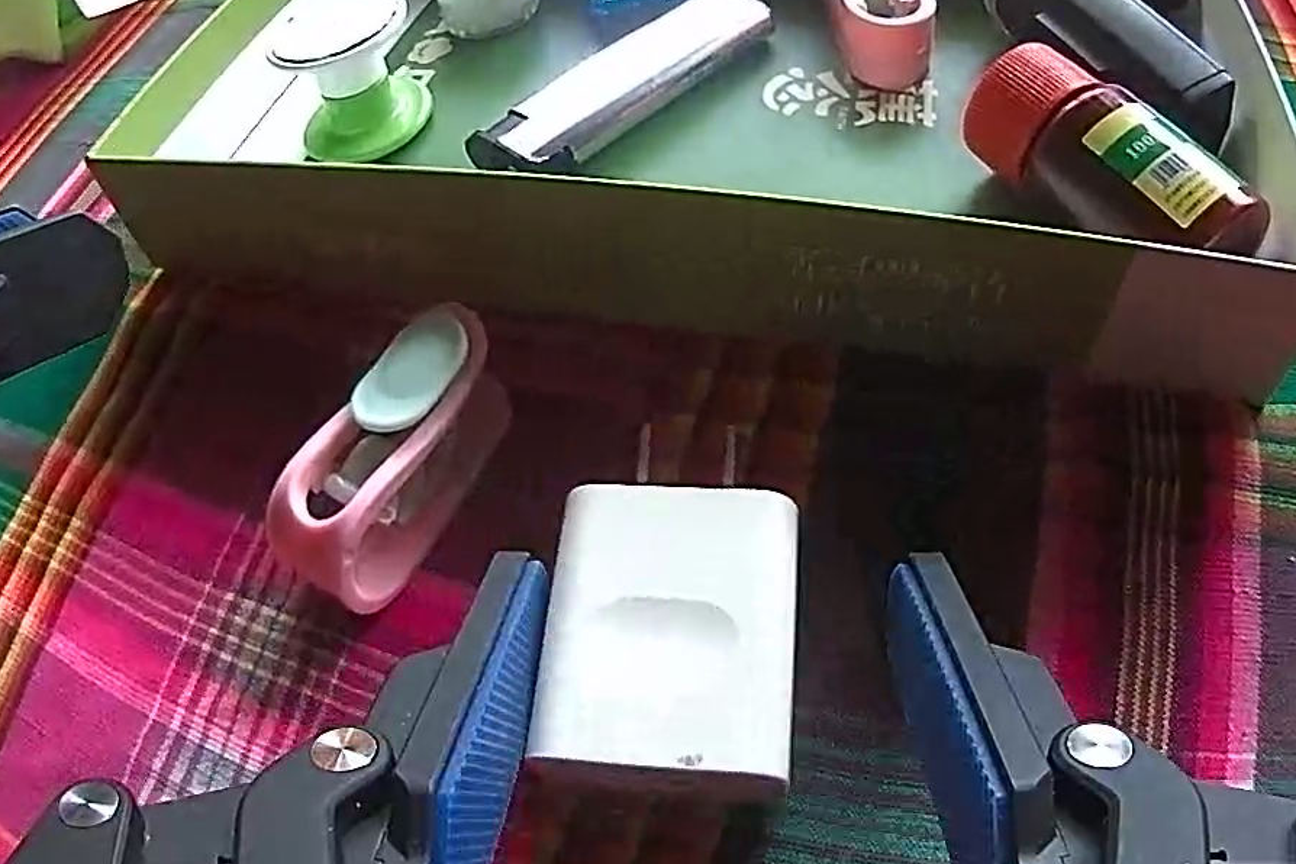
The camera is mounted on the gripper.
[INFO] the white block seen at (670, 642) aperture needed: 3.1 centimeters.
[INFO] nearer item, the tray seen at (718, 280) vs the white block seen at (670, 642): The white block.
